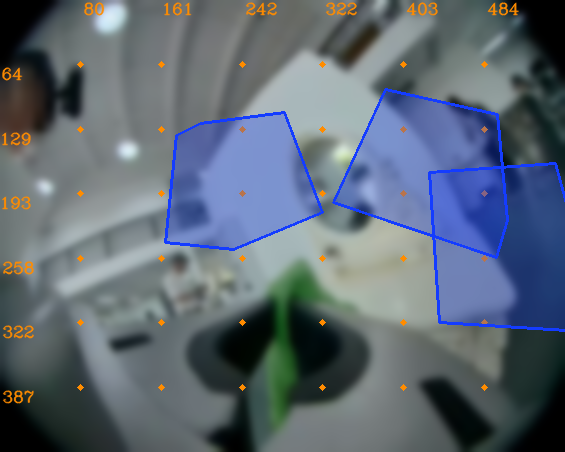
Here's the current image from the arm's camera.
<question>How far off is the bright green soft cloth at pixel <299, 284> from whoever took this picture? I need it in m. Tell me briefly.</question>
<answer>Approximately 0.11 metres.</answer>
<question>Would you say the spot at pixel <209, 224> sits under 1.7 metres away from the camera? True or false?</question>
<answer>False.</answer>
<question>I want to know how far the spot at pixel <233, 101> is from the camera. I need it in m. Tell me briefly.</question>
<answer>About 3.77 metres from the camera.</answer>
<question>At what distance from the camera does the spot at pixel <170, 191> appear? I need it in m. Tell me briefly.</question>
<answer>Around 3.96 metres.</answer>
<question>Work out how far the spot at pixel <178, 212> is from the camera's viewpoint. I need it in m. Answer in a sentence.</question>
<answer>It's 3.80 metres away.</answer>
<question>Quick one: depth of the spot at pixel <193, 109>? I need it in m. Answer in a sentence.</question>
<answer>I'd say 3.44 metres.</answer>
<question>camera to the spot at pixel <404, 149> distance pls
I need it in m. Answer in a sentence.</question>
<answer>The camera is 0.43 metres from the spot at pixel <404, 149>.</answer>
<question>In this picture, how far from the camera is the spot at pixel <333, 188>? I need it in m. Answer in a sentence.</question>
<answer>The spot at pixel <333, 188> sits about 0.78 metres away.</answer>
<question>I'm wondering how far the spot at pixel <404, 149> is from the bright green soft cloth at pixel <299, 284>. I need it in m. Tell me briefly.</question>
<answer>About 0.69 metres.</answer>
